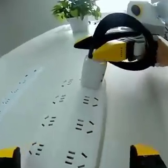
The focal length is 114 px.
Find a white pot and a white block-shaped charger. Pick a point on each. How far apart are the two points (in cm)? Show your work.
White pot: at (79, 25), depth ≈ 71.1 cm
White block-shaped charger: at (93, 72), depth ≈ 16.6 cm
Offset across the image ≈ 47.7 cm
Depth offset = 71.1 − 16.6 = 54.5 cm
Total distance = √(offset across the image² + depth offset²) = √(47.7² + 54.5²) = 72.4 cm
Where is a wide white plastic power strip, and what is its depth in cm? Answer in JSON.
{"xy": [72, 146], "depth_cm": 12.0}
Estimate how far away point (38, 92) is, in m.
0.27
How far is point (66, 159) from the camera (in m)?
0.11
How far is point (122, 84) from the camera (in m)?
0.23
